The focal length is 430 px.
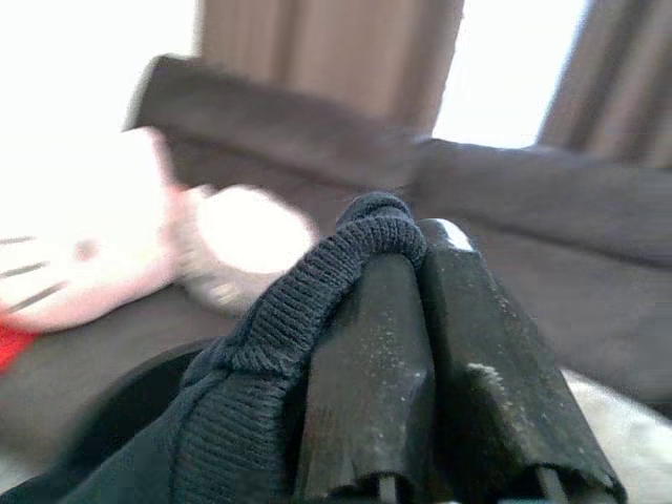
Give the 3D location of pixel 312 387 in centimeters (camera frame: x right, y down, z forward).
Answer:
(-0.4, 2.0, 6.1)

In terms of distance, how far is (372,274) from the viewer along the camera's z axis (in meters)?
0.069

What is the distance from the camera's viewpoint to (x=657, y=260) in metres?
0.860

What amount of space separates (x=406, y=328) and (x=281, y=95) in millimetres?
957

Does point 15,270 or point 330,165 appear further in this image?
point 330,165

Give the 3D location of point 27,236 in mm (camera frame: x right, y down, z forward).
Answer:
(-478, -21, 650)

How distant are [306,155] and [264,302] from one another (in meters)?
0.921

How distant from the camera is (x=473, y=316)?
0.062m

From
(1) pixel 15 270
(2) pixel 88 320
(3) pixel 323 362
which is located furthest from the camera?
(2) pixel 88 320

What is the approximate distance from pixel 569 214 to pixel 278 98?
0.673m

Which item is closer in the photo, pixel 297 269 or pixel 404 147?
pixel 297 269

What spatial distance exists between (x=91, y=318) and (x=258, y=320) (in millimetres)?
775

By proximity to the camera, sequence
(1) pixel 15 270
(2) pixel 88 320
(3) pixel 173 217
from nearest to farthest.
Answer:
(1) pixel 15 270
(2) pixel 88 320
(3) pixel 173 217

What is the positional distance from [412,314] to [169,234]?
0.846 m

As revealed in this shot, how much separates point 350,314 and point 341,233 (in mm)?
14

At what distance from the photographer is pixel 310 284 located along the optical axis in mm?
66

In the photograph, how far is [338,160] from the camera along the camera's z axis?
938mm

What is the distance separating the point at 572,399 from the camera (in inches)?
2.44

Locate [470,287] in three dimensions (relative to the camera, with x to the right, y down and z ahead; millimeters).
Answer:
(21, 6, 68)

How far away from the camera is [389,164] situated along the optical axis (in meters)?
0.915

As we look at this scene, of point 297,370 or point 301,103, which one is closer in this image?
point 297,370

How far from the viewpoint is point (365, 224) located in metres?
0.072

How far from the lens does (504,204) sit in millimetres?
902
